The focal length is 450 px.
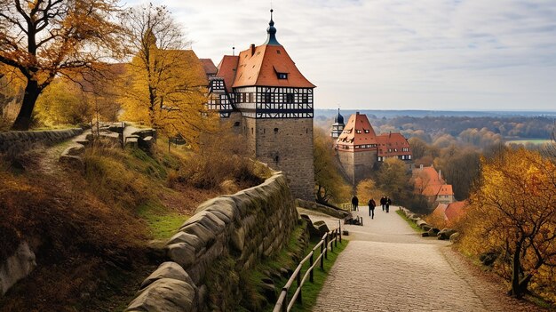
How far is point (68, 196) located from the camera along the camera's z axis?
236 inches

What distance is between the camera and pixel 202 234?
6004mm

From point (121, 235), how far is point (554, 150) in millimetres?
14948

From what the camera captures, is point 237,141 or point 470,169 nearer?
point 237,141

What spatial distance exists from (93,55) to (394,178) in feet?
194

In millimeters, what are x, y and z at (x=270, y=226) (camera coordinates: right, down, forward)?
(-161, 1499, 9586)

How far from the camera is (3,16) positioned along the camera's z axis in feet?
35.5

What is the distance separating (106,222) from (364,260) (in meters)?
9.17

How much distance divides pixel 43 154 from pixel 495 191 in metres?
12.2

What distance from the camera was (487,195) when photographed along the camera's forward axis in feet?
41.8

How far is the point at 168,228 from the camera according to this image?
24.1 feet

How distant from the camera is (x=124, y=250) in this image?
559 centimetres

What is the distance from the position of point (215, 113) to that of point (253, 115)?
7.89m

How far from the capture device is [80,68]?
11.7 metres

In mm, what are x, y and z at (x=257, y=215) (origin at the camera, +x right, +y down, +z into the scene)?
(-405, 1154, 8703)

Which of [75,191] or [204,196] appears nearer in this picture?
[75,191]

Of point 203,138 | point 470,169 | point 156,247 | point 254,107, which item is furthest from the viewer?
point 470,169

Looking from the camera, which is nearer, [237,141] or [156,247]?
[156,247]

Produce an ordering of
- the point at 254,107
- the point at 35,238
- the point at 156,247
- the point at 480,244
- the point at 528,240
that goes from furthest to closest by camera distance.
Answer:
the point at 254,107, the point at 480,244, the point at 528,240, the point at 156,247, the point at 35,238

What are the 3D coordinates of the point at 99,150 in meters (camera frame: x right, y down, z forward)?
(-3.96, -0.12, 9.93)

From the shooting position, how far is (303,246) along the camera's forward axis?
12195 millimetres

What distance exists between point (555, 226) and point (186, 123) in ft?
56.9

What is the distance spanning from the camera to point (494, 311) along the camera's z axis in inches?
365
